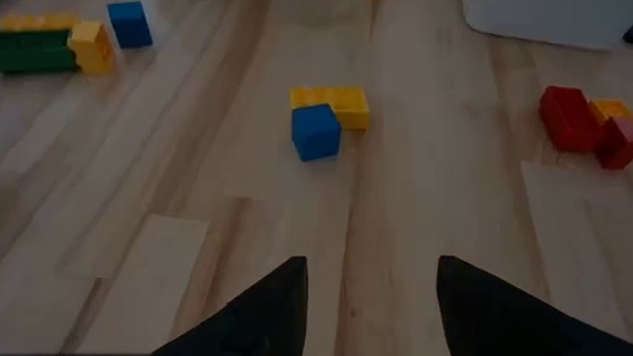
TCP centering move for the red block at pixel (566, 114) (cm):
18.6 right; 1.5 up
TCP centering move for the green block at pixel (20, 51) (cm):
27.6 left; 6.6 up
TCP centering move for the yellow block at pixel (607, 108) (cm):
23.0 right; 1.9 up
TCP approach distance the yellow block at pixel (607, 108) (cm):
26.7
remaining gripper advance to the green block at pixel (20, 51) (cm):
25.2
